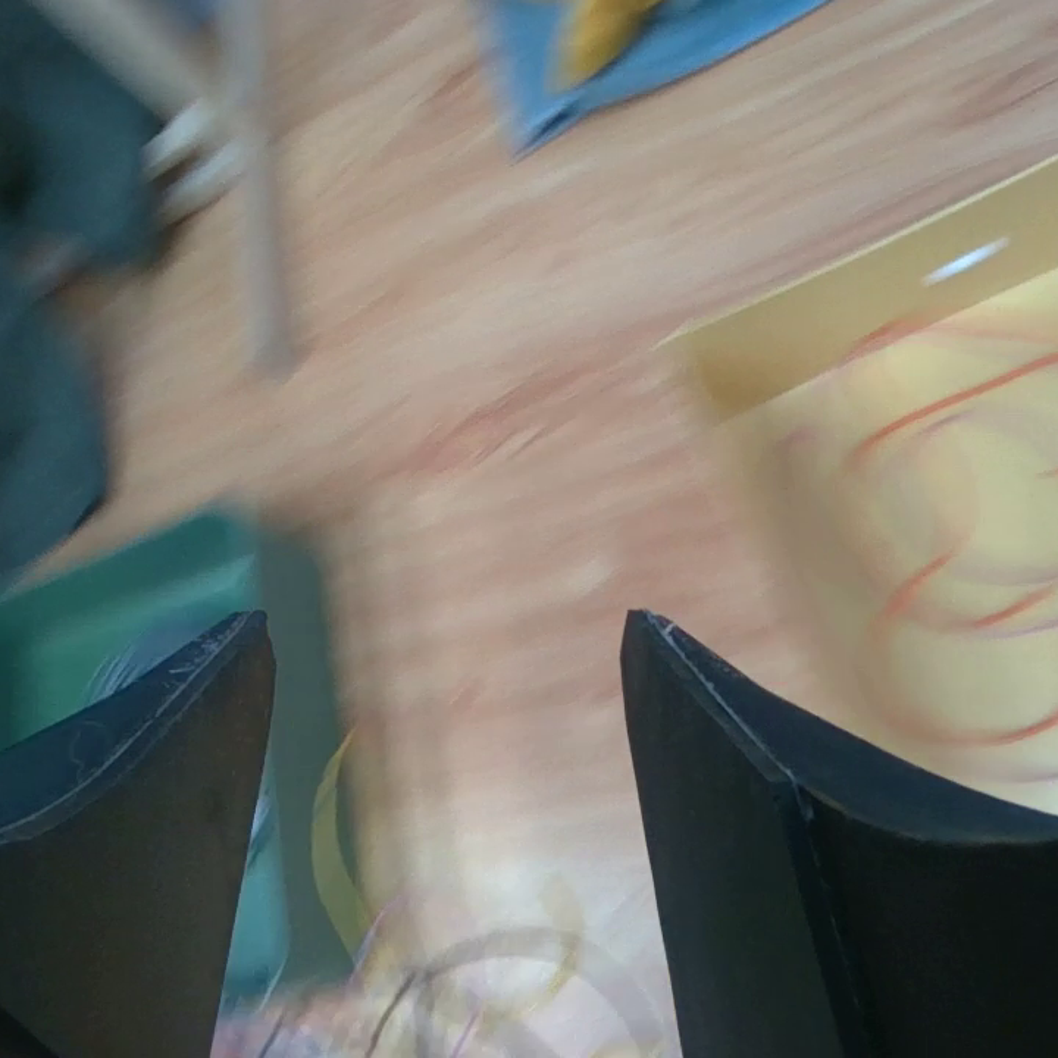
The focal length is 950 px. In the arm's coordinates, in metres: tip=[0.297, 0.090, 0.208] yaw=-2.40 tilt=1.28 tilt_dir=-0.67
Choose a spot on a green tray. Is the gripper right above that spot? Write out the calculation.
Green tray: pixel (11, 656)
Going straight down, the gripper lands at: (735, 760)
Gap right in the picture ≈ -0.350 m
Gap up in the picture ≈ 0.070 m
Picture right, in the arm's axes = (cos(yaw), sin(yaw)) = (cos(-2.40), sin(-2.40)) = (-0.737, -0.675)
Picture up, in the arm's axes = (-sin(yaw), cos(yaw)) = (0.675, -0.737)
Move = gap right * picture right + gap up * picture up = -0.350 * (-0.737, -0.675) + 0.070 * (0.675, -0.737) = (0.305, 0.185) m
Target = tip + move = (0.297, 0.090) + (0.305, 0.185) = (0.602, 0.275) m
Length of the move = sqrt(0.305^2 + 0.185^2) = 0.357 m
Lined up (within 0.02 m)? 0.357 >= 0.02, so no
